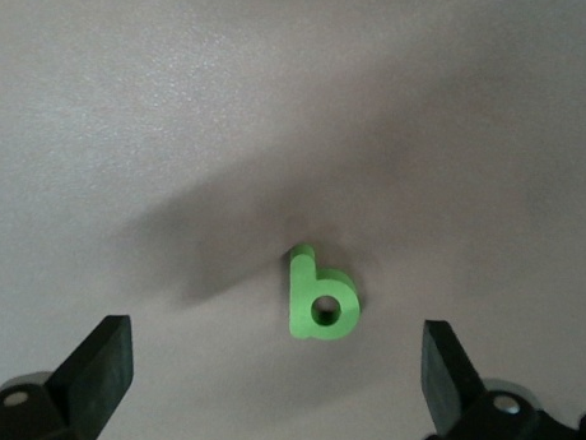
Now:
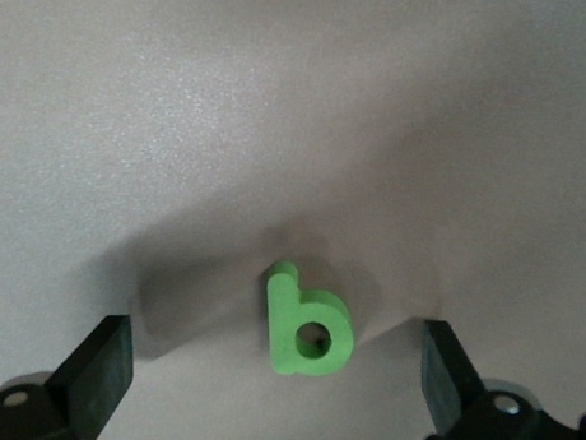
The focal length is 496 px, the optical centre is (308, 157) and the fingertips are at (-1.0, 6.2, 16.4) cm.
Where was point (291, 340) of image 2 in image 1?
[308, 310]
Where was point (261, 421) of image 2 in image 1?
[278, 377]
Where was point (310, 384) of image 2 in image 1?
[322, 346]
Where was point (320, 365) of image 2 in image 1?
[331, 331]
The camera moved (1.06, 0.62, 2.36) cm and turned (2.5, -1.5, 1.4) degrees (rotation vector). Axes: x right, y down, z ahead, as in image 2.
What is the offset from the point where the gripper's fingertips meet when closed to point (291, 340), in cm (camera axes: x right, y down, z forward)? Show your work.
Same point in image 1: (308, 310)
Lens distortion: small
Without the rotation = (308, 310) rotated by (-2.5, 1.5, -1.4) degrees = (325, 334)
Parallax in x = 325 - 291 = 34 px
Pixels from centre = 325 - 308 = 17 px
Depth = (focal length * move right - pixels from centre * move ahead) / parallax = (496 * 1.06 - 17 * 2.36) / 34 = (525.76 - 40.12) / 34 = 485.64 / 34 = 14.3 cm
Right of the camera = (x - centre x) * depth / focal length = (291 - 308) * 14.3 / 496 = -0.5 cm
Down from the camera = (y - centre y) * depth / focal length = (340 - 157) * 14.3 / 496 = 5.3 cm
From the fingertips = (right, down, depth) - fingertips = (-0.5, 5.3, 14.3) - (-1.0, 6.2, 16.4) = (0.5, -0.9, -2.1) cm
Between the fingers? maybe
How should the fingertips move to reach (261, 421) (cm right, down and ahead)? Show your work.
Same point in image 1: (278, 377)
Lens distortion: small
Without the rotation = (278, 377) rotated by (-2.5, 1.5, -1.4) degrees = (296, 404)
Parallax in x = 296 - 261 = 35 px
Pixels from centre = 296 - 308 = -12 px
Depth = (focal length * move right - pixels from centre * move ahead) / parallax = (496 * 1.06 - (-12) * 2.36) / 35 = (525.76 - (-28.32)) / 35 = 554.08 / 35 = 15.8 cm
Right of the camera = (x - centre x) * depth / focal length = (261 - 308) * 15.8 / 496 = -1.5 cm
Down from the camera = (y - centre y) * depth / focal length = (421 - 157) * 15.8 / 496 = 8.4 cm
From the fingertips = (right, down, depth) - fingertips = (-1.5, 8.4, 15.8) - (-1.0, 6.2, 16.4) = (-0.5, 2.2, -0.6) cm
Between the fingers? no
